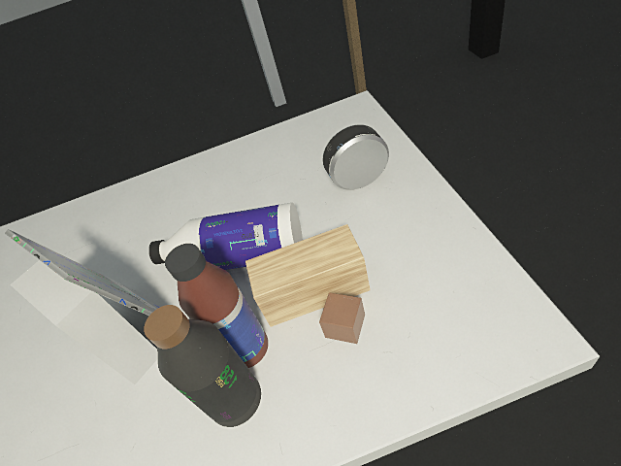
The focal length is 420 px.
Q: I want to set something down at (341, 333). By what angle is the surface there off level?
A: 90°
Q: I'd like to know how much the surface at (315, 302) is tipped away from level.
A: 90°
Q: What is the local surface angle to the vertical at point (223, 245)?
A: 41°
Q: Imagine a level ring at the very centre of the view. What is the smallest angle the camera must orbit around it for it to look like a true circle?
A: 43°
